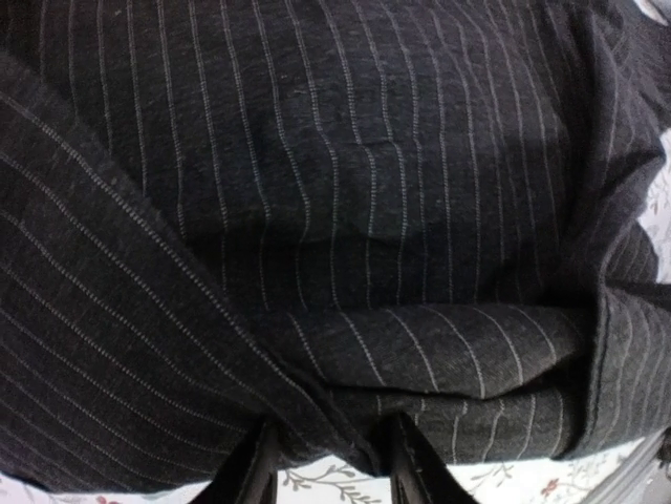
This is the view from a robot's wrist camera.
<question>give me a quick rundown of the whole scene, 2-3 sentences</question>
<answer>A dark garment or piece of cloth with thin pale stripes fills most of the view, lying rumpled and folded. It rests on a white surface printed with a floral pattern. Two dark gripper fingers reach in from the bottom edge, right by the cloth.</answer>
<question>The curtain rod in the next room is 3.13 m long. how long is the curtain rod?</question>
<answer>3.13 m</answer>
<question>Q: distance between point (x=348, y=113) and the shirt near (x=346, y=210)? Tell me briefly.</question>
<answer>Just about 32 mm.</answer>
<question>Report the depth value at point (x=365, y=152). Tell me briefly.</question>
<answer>Approximately 114 mm.</answer>
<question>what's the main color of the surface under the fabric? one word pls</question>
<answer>White</answer>
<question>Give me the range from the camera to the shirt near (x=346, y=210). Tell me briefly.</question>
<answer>Around 116 mm.</answer>
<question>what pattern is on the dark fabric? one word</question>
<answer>Stripes</answer>
